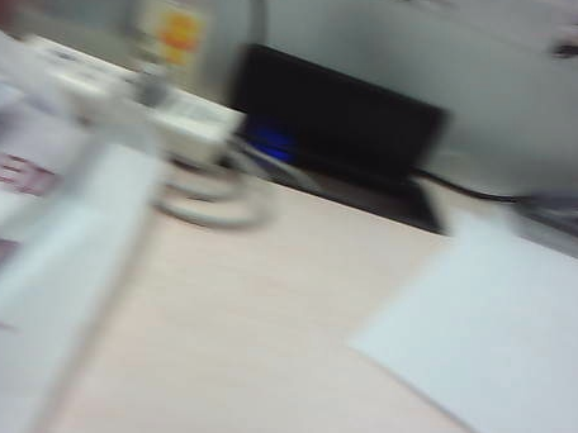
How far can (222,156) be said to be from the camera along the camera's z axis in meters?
0.516

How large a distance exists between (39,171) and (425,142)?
1.349 feet

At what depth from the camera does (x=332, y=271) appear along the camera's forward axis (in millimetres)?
439

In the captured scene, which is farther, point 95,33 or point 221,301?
point 95,33

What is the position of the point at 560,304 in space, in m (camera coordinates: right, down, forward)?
(0.242, 0.079, 0.526)

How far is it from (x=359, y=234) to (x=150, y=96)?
0.212 m

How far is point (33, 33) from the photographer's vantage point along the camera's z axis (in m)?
0.613

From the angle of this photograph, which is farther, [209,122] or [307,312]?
[209,122]

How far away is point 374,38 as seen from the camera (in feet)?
2.019

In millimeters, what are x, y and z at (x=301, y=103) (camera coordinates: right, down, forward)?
(12, -117, 600)

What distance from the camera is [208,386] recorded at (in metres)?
0.299

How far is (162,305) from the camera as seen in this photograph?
13.34 inches

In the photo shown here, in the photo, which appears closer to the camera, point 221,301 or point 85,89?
point 221,301

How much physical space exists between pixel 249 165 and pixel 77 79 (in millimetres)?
161

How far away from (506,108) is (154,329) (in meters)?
0.501

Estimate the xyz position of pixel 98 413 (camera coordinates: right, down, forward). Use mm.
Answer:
(-89, 92, 262)

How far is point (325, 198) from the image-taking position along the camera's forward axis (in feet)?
1.792

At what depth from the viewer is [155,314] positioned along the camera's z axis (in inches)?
13.00

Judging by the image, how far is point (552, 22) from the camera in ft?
2.431

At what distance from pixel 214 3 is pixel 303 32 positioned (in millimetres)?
95

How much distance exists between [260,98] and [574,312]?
35.7cm

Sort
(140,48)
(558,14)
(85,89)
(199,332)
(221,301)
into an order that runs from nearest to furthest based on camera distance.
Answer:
(199,332) → (221,301) → (85,89) → (140,48) → (558,14)

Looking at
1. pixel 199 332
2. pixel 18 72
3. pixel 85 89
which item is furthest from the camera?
pixel 85 89
